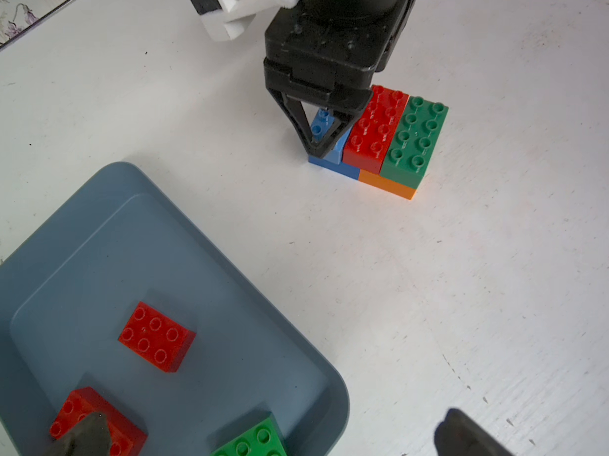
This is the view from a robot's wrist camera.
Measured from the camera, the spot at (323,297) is 271 mm away.
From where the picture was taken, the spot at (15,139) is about 345 mm away.
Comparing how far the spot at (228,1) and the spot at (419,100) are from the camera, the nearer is the spot at (228,1).
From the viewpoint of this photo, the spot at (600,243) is 276 mm away.
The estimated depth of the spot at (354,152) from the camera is 271 mm.
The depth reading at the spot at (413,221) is 289 mm.
